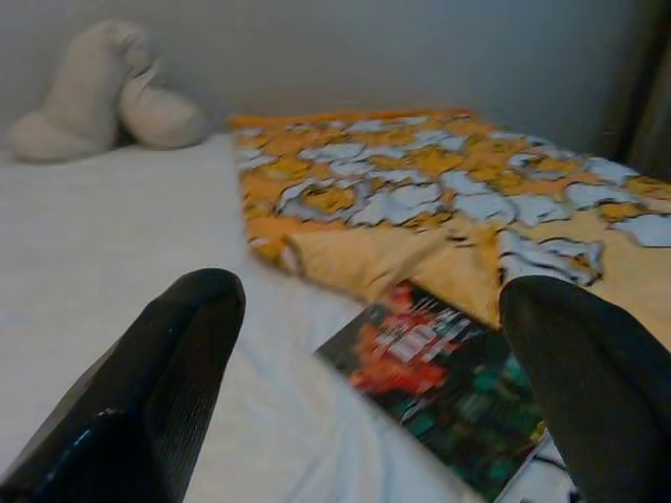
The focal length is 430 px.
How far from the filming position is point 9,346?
1.492 ft

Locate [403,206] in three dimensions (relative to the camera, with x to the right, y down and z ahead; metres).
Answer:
(0.106, -0.078, 0.730)

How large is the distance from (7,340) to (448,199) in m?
0.657

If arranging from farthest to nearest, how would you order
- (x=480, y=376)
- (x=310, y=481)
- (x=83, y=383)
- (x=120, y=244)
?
(x=120, y=244) > (x=480, y=376) > (x=310, y=481) > (x=83, y=383)

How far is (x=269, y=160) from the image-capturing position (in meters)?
0.975

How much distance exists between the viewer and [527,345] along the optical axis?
3.64 inches

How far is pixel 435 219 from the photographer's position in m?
0.685

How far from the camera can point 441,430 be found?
0.345 meters

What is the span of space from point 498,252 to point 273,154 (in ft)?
2.205

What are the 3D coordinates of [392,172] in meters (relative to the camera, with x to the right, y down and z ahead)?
(0.107, -0.166, 0.887)

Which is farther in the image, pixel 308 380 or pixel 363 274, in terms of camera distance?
pixel 363 274

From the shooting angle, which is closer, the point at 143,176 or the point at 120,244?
the point at 120,244

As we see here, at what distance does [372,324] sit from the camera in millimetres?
451

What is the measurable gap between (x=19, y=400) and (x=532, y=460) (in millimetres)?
446

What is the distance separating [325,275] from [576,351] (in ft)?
1.498

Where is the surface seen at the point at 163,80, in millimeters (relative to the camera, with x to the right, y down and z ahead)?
(-477, -462, 1132)

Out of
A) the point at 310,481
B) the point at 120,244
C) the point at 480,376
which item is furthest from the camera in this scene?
the point at 120,244

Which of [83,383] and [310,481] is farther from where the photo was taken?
[310,481]

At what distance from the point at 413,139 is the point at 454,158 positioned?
180 millimetres

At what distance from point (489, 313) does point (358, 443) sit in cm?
19.0

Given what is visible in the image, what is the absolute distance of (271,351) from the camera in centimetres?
44.0

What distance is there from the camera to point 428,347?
416mm

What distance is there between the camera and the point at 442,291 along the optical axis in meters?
0.472
